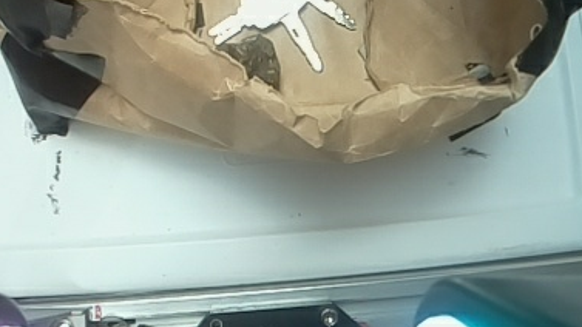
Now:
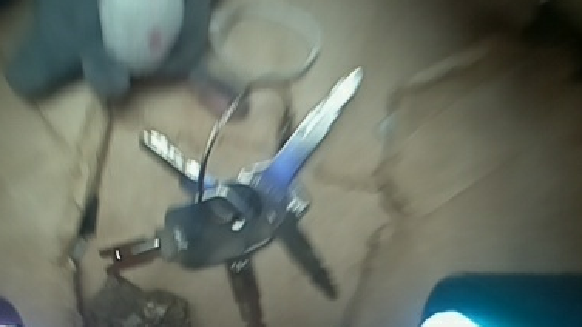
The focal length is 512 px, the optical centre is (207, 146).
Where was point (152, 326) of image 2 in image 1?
[251, 47]
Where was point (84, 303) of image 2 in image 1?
hidden
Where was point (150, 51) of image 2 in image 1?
out of view
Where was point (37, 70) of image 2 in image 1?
out of view
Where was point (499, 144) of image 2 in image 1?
out of view
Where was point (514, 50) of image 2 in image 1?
out of view
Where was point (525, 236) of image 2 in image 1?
out of view
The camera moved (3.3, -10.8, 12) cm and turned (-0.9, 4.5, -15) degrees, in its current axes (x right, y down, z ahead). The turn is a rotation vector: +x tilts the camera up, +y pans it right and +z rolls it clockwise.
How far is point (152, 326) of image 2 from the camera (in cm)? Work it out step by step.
Same point in image 1: (251, 47)
Lens distortion: small
Corrected for the turn = (251, 47) rotated by (0.9, -4.5, 15) degrees = (236, 49)
Disparity in y = 49 − 326 = -277 px
Pixels from centre = 49 − 146 = -97 px
Depth = (focal length × move down − pixels from centre × move ahead) / disparity = (512 × (-10.8) − (-97) × 12) / (-277) = (-5529.6 − (-1164)) / (-277) = -4365.6 / (-277) = 15.8 cm
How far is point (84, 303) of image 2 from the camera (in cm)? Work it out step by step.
Same point in image 1: hidden, so can't triangulate
Depth ≈ 17.5 cm
